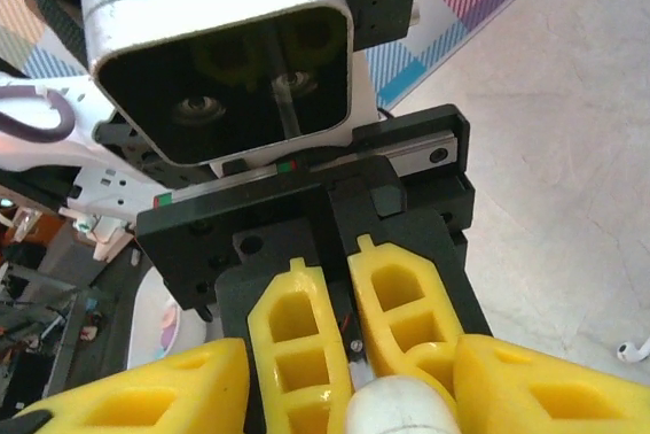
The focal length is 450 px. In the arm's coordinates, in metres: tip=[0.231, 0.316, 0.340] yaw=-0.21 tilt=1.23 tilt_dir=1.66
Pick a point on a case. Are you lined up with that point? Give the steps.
Case: pixel (399, 424)
Where the gripper would land if it went straight down: (356, 363)
Gap right in the picture: about 0.015 m
Gap up in the picture: about -0.014 m
Picture right, in the arm's axes = (cos(yaw), sin(yaw)) = (cos(-0.21), sin(-0.21)) = (0.978, -0.208)
Picture up, in the arm's axes = (-sin(yaw), cos(yaw)) = (0.208, 0.978)
Move = gap right * picture right + gap up * picture up = 0.015 * (0.978, -0.208) + (-0.014) * (0.208, 0.978) = (0.012, -0.017) m
New position = tip + move = (0.231, 0.316) + (0.012, -0.017) = (0.243, 0.299) m
Distance to move = sqrt(0.012^2 + (-0.017)^2) = 0.021 m
Lined up (within 0.02 m)? 0.021 >= 0.02, so no
